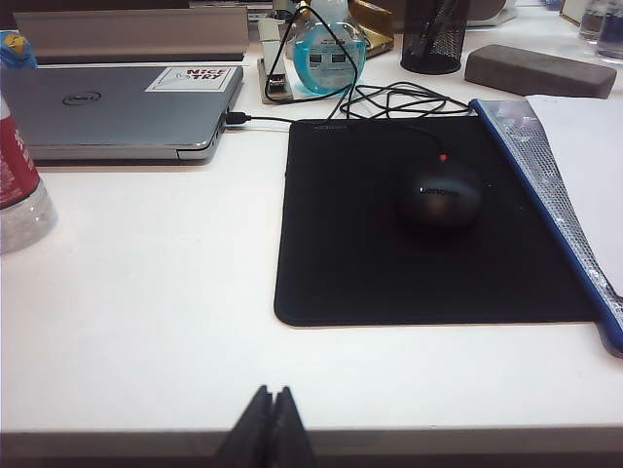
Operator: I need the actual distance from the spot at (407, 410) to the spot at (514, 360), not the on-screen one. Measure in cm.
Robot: About 6.7 cm.
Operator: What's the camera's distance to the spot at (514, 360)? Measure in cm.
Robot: About 23.6 cm.
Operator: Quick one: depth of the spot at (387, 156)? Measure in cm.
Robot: About 41.2 cm.
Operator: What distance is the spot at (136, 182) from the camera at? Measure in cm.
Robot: About 38.9 cm.
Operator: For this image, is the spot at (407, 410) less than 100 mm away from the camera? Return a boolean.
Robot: False
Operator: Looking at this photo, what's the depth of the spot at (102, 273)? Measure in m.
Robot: About 0.297 m.
